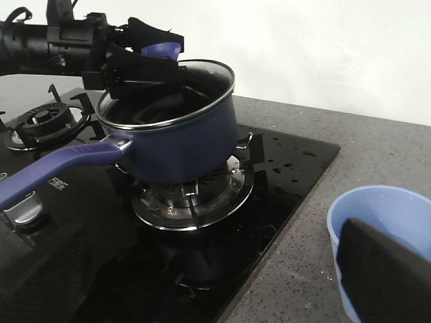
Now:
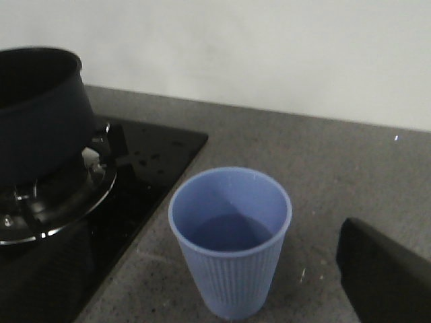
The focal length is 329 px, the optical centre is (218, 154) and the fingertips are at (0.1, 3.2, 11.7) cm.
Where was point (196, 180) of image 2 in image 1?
[351, 194]
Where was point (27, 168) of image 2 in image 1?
[194, 170]
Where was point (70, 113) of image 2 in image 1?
[225, 125]
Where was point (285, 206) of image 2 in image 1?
out of view
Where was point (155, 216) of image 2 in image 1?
[291, 223]
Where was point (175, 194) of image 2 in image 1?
[332, 206]
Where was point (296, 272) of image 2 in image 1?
out of view
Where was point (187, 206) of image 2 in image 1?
[340, 218]
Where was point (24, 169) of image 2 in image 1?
[191, 171]
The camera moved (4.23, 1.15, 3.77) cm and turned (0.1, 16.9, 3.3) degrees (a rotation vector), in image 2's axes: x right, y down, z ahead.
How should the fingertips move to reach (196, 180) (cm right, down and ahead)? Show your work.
Same point in image 1: (351, 194)
Lens distortion: small
Corrected for the turn = (351, 194) rotated by (-0.1, -16.9, -3.3) degrees = (249, 187)
Shift in x = 249 − 196 = 53 px
Pixels from centre = 249 − 218 = 31 px
Depth = (focal length × move right − pixels from centre × move ahead) / shift = (329 × 4.23 − 31 × 3.77) / 53 = (1391.67 − 116.87) / 53 = 1274.8 / 53 = 24.1 cm
Right of the camera = (x − centre x) × depth / focal length = (196 − 218) × 24.1 / 329 = -1.6 cm
Down from the camera = (y − centre y) × depth / focal length = (180 − 154) × 24.1 / 329 = 1.9 cm
Offset = (right, down, depth) − fingertips = (-1.6, 1.9, 24.1) − (0.1, 3.2, 11.7) = (-1.7, -1.3, 12.4) cm
Would the fingertips close on that exact spot? no
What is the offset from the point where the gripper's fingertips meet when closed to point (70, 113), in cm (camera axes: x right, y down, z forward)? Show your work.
Same point in image 1: (225, 125)
Lens distortion: small
Corrected for the turn = (225, 125) rotated by (-0.1, -16.9, -3.3) degrees = (124, 127)
Shift in x = 124 − 70 = 54 px
Pixels from centre = 124 − 218 = -94 px
Depth = (focal length × move right − pixels from centre × move ahead) / shift = (329 × 4.23 − (-94) × 3.77) / 54 = (1391.67 − (-354.38)) / 54 = 1746.05 / 54 = 32.3 cm
Right of the camera ≈ -14.3 cm
Down from the camera ≈ -4.0 cm
Offset = (right, down, depth) − fingertips = (-14.3, -4.0, 32.3) − (0.1, 3.2, 11.7) = (-14.4, -7.2, 20.6) cm
Would the fingertips close on that exact spot? no
